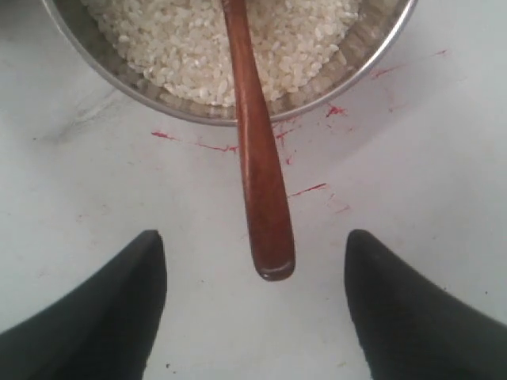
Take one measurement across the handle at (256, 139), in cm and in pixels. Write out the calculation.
True size ≈ 1.3 cm
Edges: (239, 142), (273, 137)
Size in pixels = sqrt((273 - 239)^2 + (142 - 137)^2) = 34 px
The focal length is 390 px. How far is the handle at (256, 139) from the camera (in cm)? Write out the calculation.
Distance = focal length * true size / size in pixels = 390 * 1.3 / 34 = 14.9 cm
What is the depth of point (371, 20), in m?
0.160
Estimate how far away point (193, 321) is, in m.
0.226
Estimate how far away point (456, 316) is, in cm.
7.7
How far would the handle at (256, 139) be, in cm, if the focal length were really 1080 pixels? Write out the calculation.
Distance = focal length * true size / size in pixels = 1080 * 1.3 / 34 = 41.3 cm
